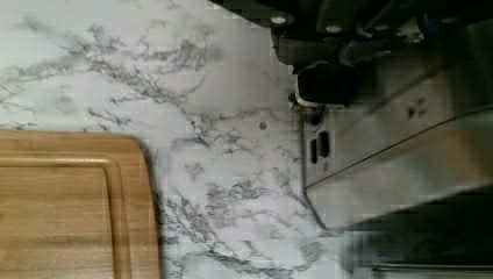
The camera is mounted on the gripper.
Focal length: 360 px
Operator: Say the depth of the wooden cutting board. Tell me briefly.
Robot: Somewhere near 8.7 inches.
